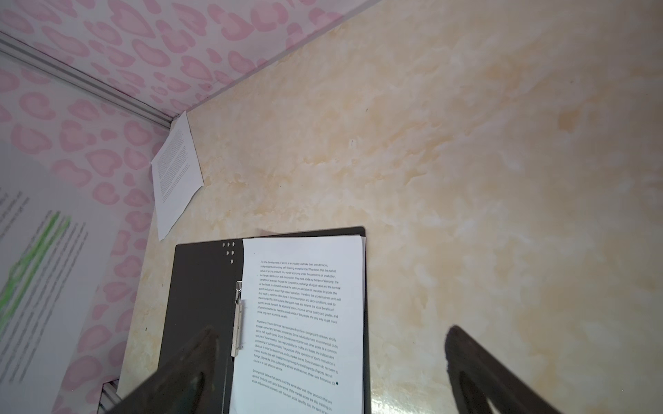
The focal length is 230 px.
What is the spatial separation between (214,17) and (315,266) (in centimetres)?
47.2

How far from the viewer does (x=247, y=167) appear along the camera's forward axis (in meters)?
0.46

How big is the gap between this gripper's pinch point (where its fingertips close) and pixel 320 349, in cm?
22.9

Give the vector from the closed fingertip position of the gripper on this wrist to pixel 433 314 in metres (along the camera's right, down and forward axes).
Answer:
(0.107, 0.051, 0.141)

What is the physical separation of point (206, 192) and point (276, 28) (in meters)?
0.35

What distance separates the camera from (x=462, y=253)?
23.2 cm

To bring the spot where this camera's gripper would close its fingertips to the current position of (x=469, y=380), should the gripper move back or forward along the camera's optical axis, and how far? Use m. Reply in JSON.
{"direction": "back", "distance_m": 0.017}

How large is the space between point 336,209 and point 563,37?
0.931 feet

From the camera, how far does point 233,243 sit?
1.422 feet

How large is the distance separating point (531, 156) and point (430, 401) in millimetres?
240

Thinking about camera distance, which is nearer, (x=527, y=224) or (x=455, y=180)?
(x=527, y=224)

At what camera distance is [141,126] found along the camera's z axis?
721 mm

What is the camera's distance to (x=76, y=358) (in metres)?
0.58

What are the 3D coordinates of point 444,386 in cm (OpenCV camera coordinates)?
(10.9, 15.9, 21.9)

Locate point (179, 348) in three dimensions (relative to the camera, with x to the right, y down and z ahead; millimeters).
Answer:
(-300, 262, 460)

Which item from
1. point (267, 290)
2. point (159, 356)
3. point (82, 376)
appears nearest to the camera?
point (267, 290)

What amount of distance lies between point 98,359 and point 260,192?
66.1cm

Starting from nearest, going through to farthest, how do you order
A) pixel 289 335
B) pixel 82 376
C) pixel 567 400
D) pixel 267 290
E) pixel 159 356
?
1. pixel 567 400
2. pixel 289 335
3. pixel 267 290
4. pixel 159 356
5. pixel 82 376

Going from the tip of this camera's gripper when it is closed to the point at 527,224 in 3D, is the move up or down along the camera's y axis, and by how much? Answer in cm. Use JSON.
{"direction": "up", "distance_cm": 3.7}

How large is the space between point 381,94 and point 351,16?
0.18 meters

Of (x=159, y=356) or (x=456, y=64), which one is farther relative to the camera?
(x=159, y=356)

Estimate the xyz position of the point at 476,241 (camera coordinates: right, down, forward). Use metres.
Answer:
(0.144, 0.031, 0.228)

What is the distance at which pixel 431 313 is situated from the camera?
0.24 m

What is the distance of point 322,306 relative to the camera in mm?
301

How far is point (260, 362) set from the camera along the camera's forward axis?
337mm

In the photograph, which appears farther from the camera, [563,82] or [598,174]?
[563,82]

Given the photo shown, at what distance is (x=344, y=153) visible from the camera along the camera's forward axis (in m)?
0.34
